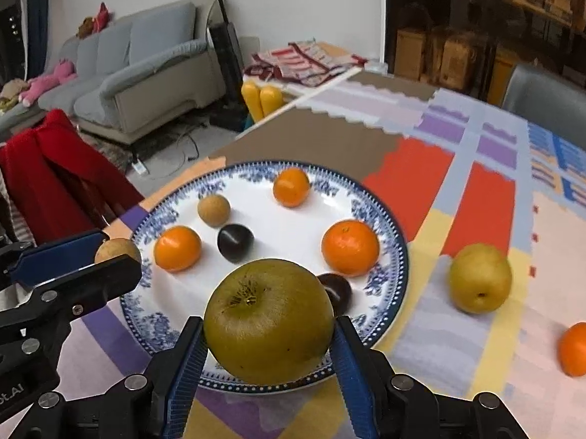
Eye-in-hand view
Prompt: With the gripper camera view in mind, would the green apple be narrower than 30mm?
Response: No.

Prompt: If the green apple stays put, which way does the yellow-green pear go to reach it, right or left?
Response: Left.

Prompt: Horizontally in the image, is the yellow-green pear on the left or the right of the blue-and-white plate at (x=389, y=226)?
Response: Right.

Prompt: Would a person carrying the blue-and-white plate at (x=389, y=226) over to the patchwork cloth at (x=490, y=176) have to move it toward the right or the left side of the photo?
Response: Right.

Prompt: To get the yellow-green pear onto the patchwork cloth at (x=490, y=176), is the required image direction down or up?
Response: Up.

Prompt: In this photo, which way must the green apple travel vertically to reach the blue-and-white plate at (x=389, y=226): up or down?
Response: Up.

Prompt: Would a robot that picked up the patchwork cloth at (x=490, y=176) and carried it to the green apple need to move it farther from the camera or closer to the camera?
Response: Closer.

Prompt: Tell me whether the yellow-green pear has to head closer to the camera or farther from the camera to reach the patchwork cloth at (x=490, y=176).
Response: Farther.

